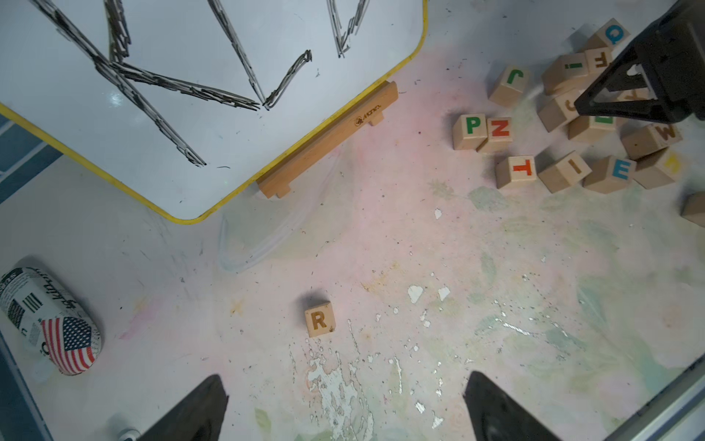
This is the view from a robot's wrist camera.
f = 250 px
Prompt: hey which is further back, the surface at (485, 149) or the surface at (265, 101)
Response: That would be the surface at (485, 149).

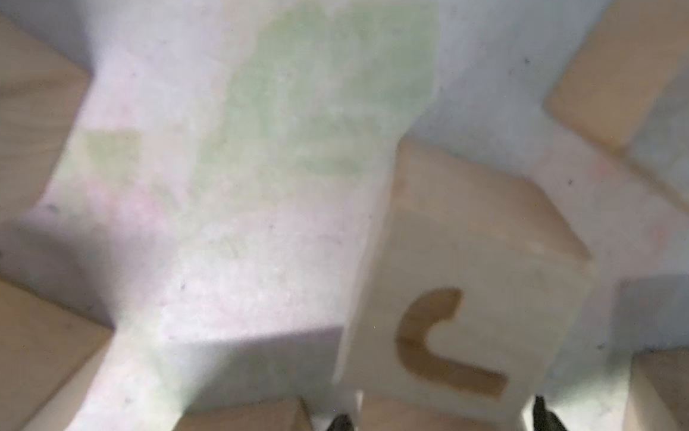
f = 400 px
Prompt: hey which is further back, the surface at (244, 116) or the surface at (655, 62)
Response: That would be the surface at (244, 116).

